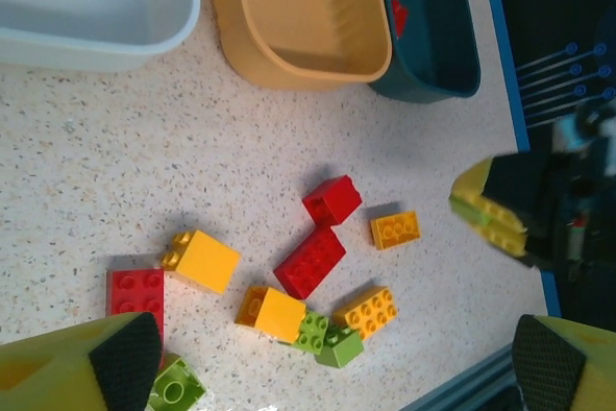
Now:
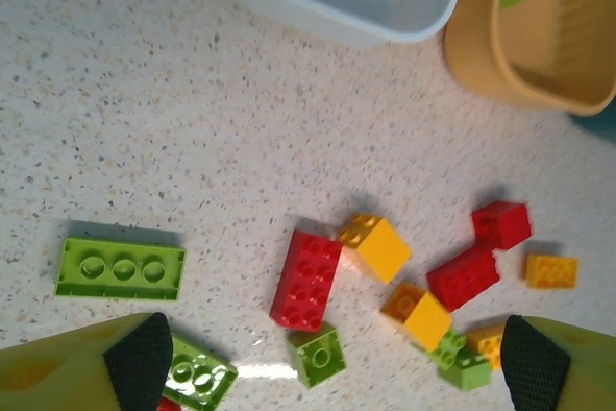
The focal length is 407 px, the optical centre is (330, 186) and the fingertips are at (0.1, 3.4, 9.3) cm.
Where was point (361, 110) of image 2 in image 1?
[150, 131]
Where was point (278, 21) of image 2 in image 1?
[17, 63]
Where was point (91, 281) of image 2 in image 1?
out of view
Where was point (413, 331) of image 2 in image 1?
[265, 329]
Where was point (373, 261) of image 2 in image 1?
[199, 276]
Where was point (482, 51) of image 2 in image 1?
[250, 47]
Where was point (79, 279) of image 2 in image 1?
out of view
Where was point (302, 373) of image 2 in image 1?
out of view
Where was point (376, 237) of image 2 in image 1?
[195, 251]
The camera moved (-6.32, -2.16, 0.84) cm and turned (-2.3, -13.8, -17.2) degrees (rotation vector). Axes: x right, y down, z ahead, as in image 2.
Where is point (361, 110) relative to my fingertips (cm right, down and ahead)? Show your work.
In image 1: (150, 131)
Lens distortion: small
With the camera's turn undone = (150, 131) rotated by (2.3, 13.8, 17.2) degrees = (280, 85)
Parallax in x = 280 − 361 = -81 px
Pixels from centre = 280 − 330 = -50 px
Depth = (focal length × move right − pixels from centre × move ahead) / parallax = (407 × (-6.32) − (-50) × 0.84) / (-81) = (-2572.24 − (-42)) / (-81) = -2530.24 / (-81) = 31.2 cm
Right of the camera = (x − centre x) × depth / focal length = (361 − 330) × 31.2 / 407 = 2.4 cm
Down from the camera = (y − centre y) × depth / focal length = (110 − 186) × 31.2 / 407 = -5.8 cm
From the fingertips = (right, down, depth) − fingertips = (2.4, -5.8, 31.2) − (0.1, 3.4, 9.3) = (2.3, -9.2, 21.9) cm
Would closing now pinch that exact spot? no
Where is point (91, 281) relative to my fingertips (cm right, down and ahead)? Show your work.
In image 1: out of view, so can't triangulate
Depth by eye ≈ 22.2 cm
Right of the camera ≈ -13.2 cm
Down from the camera ≈ 5.2 cm
From the fingertips = (right, down, depth) − fingertips = (-13.2, 5.2, 22.2) − (0.1, 3.4, 9.3) = (-13.3, 1.8, 12.9) cm
Would closing now pinch that exact spot? no
